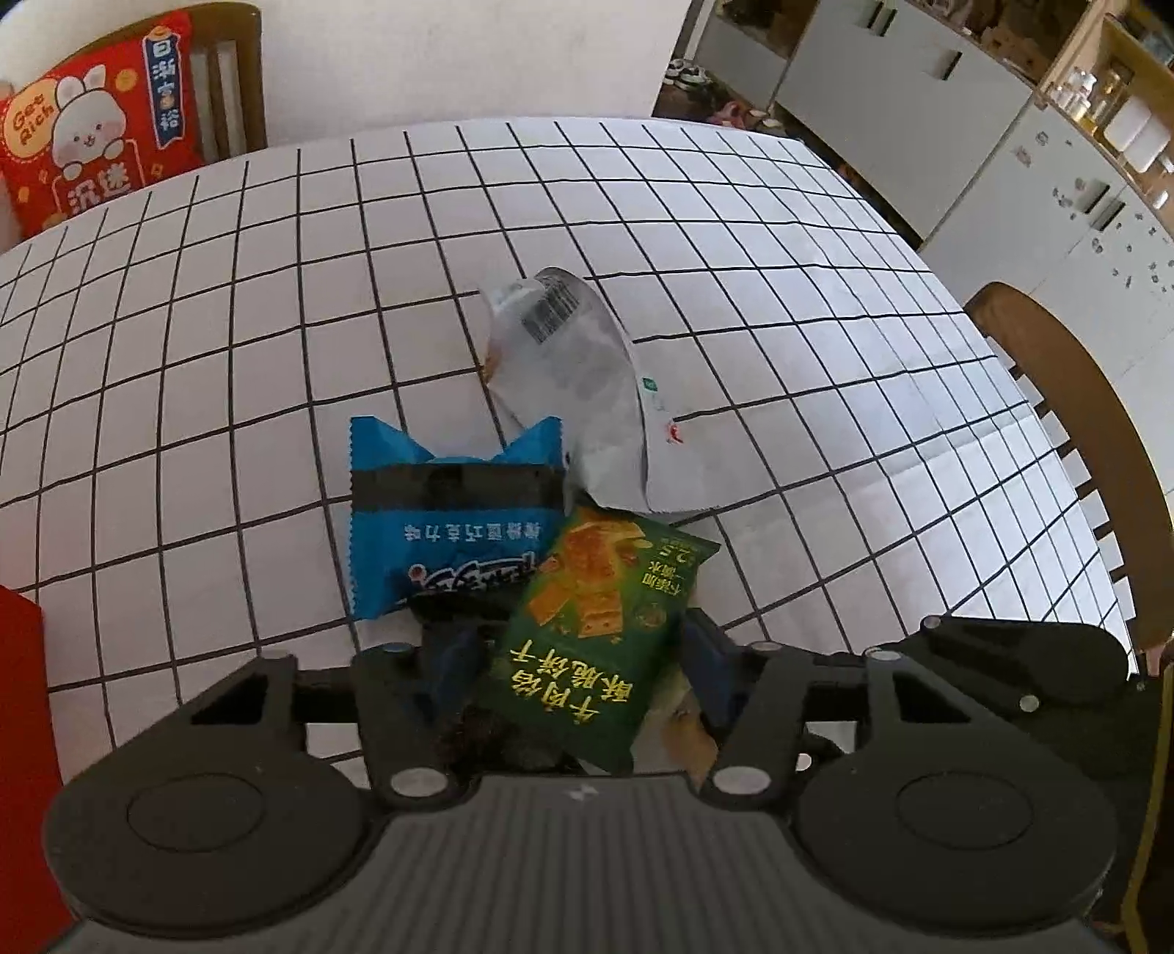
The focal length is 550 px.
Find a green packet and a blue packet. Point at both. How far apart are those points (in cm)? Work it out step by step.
Green packet: pixel (588, 637), depth ≈ 14.9 cm
Blue packet: pixel (434, 525), depth ≈ 16.2 cm
Offset in the image plane ≈ 5.6 cm
Depth offset = 16.2 - 14.9 = 1.3 cm
Distance = sqrt(offset in the image plane^2 + depth offset^2) = sqrt(5.6^2 + 1.3^2) = 5.7 cm
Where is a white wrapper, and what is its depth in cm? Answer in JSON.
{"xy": [560, 352], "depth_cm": 21.6}
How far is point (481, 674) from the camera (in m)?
0.141
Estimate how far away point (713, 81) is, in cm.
198.5
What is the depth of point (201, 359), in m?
0.206
